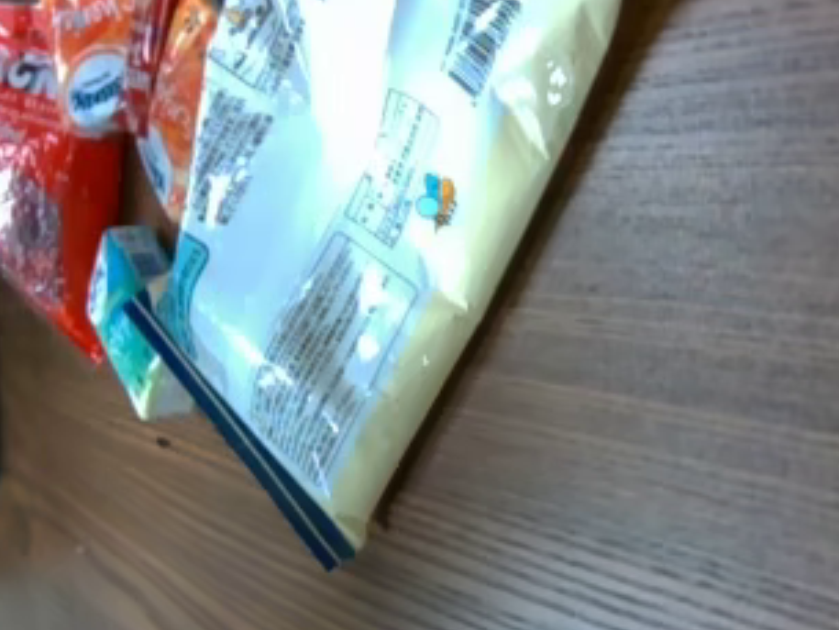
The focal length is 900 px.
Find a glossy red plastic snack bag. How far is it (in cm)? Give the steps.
Position in the image: (42, 171)
Edge pixels: (10, 5), (72, 340)
Size in pixels = sqrt((72 - 10)^2 + (340 - 5)^2) = 341 px
Physical size: about 15.6 cm
Depth = focal length * physical size / size in pixels = 900 * 15.6 / 341 = 41.2 cm
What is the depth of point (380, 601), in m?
0.333
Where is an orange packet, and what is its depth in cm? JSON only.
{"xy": [169, 141], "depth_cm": 32.3}
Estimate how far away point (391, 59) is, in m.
0.241
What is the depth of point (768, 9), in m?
0.188
